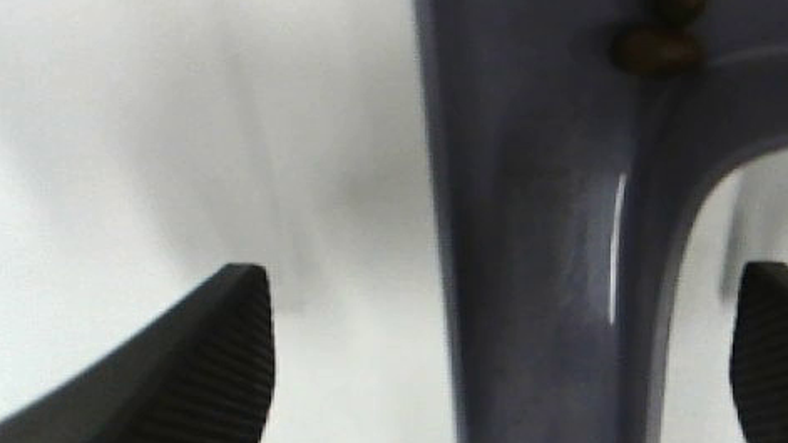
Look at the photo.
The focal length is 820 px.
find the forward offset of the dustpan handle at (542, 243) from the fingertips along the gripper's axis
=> 2.9 centimetres
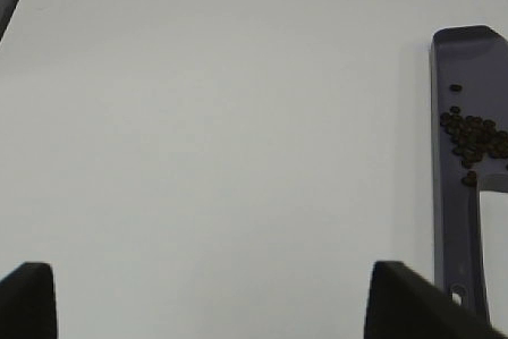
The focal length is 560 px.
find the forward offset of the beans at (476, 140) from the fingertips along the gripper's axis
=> 36.2 centimetres
